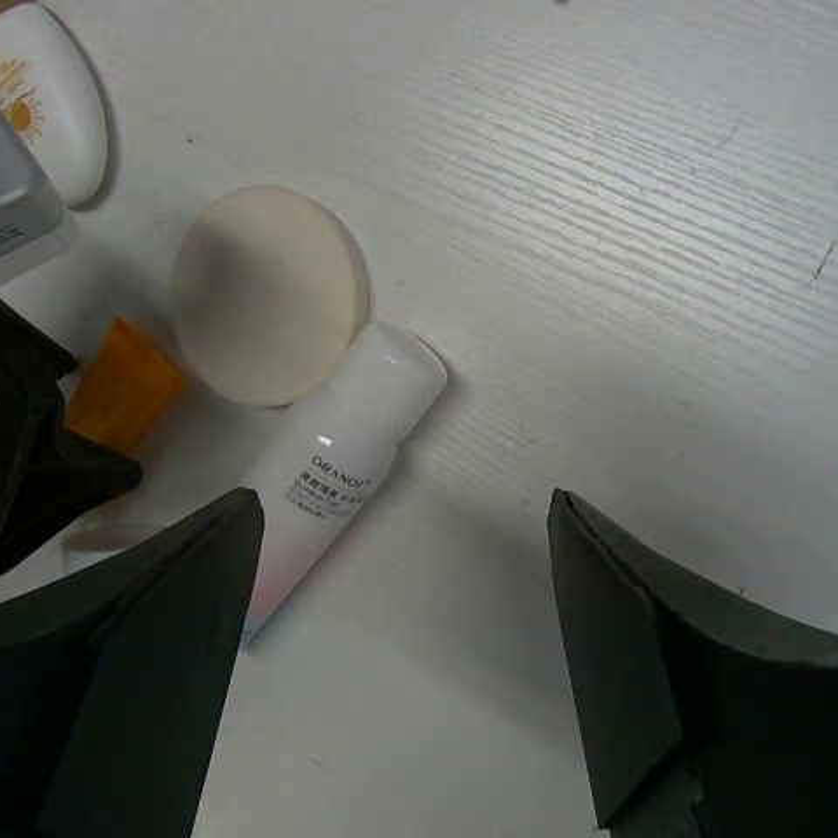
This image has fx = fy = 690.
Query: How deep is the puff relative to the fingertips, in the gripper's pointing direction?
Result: 130mm
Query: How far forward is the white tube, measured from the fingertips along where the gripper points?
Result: 61mm
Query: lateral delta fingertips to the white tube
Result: Left 28mm
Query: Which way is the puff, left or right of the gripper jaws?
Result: Left
